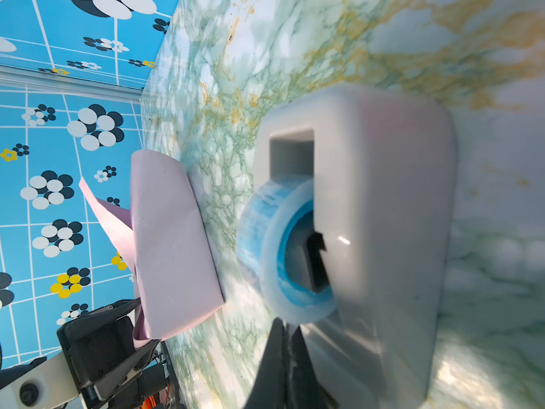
> Given pixel 145,256 and pixel 264,73, return the one farther from the camera.
1: pixel 264,73
2: pixel 145,256
2
> Please report the distance between the lens and pixel 356,48.
1: 1.8 inches
2: 8.5 inches
3: 18.5 inches
4: 4.0 inches
4
> How far does the camera sit from pixel 509,393?
1: 1.4 inches
2: 2.7 inches
2
> Is pixel 224,346 farther from the camera than pixel 434,359, or is it the other way around?
1: pixel 434,359
2: pixel 224,346
2
> How far is pixel 52,26 from me, looking through this camera?
1: 18.4 inches
2: 8.8 inches
1
